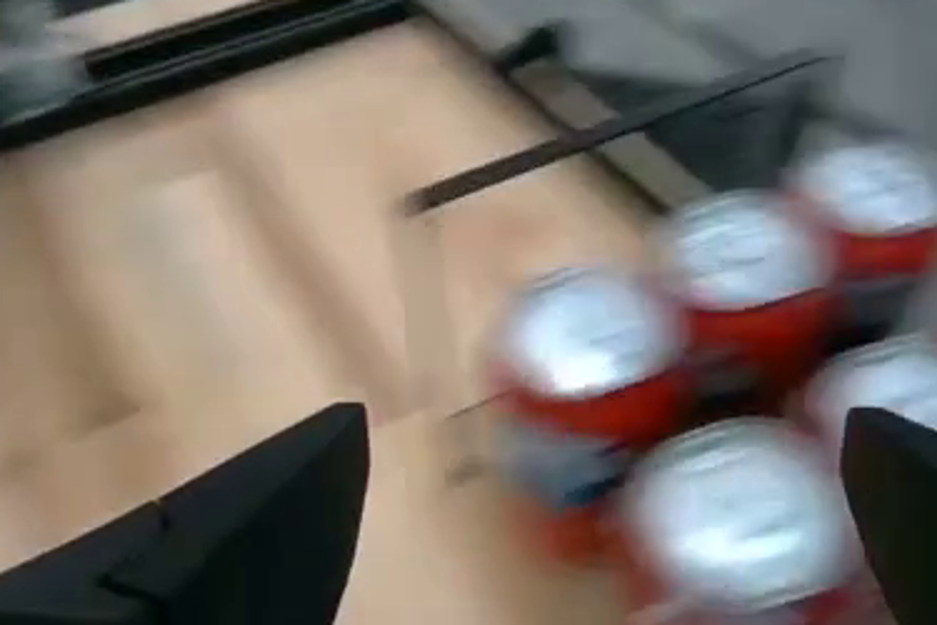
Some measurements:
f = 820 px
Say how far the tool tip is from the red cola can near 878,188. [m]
That's about 0.234 m.

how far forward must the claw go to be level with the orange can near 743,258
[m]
That'd be 0.174 m.

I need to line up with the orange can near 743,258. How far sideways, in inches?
Looks like 2.4 in to the right.

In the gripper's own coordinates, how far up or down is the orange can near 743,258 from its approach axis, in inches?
You'd move 1.2 in down.

